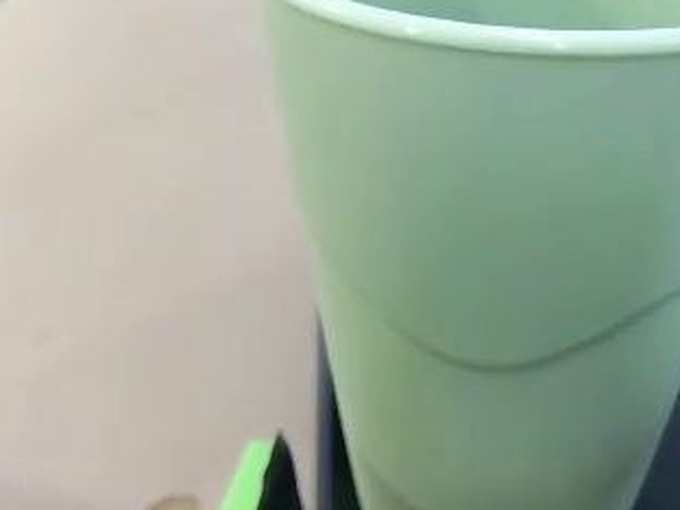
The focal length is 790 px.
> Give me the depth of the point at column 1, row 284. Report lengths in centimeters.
31.1cm
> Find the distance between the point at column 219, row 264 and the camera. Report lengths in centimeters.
31.1cm
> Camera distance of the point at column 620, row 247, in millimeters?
98mm
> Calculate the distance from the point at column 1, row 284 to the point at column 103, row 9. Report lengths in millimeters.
316mm
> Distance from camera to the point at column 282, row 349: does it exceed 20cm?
yes
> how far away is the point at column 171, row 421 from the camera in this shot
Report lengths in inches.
9.9in
